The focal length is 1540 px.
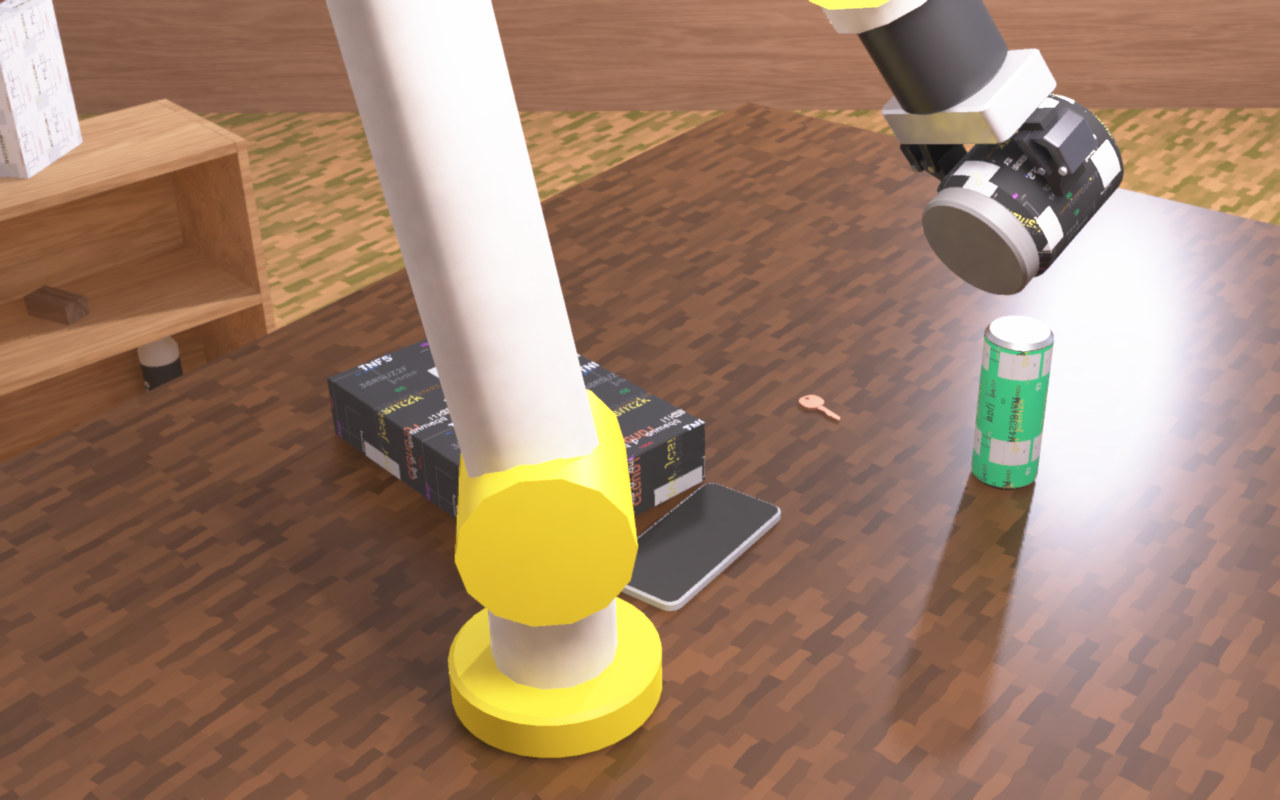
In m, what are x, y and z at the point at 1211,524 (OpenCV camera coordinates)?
(0.442, 0.096, 1.191)

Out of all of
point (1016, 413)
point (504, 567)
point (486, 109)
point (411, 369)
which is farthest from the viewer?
point (411, 369)

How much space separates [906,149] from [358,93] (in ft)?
1.060

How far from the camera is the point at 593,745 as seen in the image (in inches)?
38.74

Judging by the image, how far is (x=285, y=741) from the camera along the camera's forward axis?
1.007m

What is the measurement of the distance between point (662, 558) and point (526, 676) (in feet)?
0.647

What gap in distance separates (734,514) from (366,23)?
556mm

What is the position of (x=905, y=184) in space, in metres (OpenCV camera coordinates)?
(0.309, -0.251, 1.794)

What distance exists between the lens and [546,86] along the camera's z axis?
4.746 metres

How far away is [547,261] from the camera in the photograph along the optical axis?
0.872m

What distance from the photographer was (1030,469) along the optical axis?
123.0cm

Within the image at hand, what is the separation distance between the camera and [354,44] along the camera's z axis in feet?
2.572

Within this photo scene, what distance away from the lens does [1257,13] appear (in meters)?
4.509

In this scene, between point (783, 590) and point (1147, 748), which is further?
point (783, 590)

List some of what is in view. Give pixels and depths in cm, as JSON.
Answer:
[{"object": "can", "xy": [1012, 402], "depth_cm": 119.4}, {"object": "jar", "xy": [1015, 209], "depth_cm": 84.3}]

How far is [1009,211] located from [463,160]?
298 mm

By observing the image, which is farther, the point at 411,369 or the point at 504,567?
the point at 411,369

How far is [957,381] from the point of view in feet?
4.570
